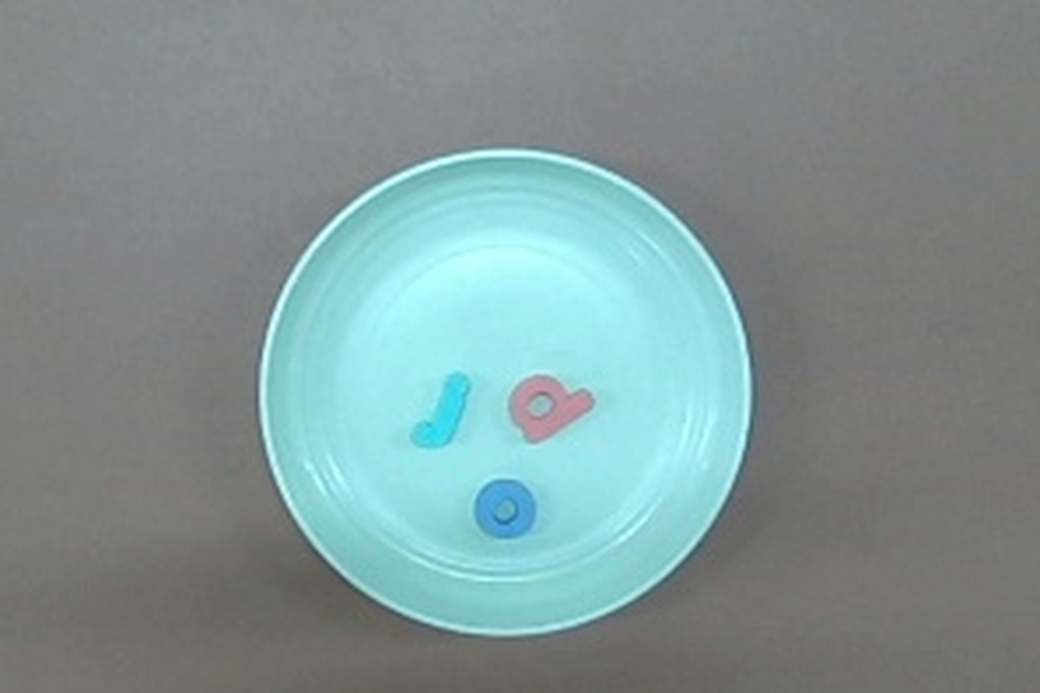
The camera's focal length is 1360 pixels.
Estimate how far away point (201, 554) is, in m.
0.58
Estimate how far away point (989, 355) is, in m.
0.57
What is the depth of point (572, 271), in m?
0.56
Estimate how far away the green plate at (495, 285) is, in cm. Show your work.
Real size ~ 19.7 cm
Opposite edges: (334, 565), (678, 221)
Size in pixels = sqrt((678 - 334)**2 + (565 - 221)**2) = 486 px
Depth = focal length * real size / size in pixels = 1360 * 19.7 / 486 = 55.1 cm
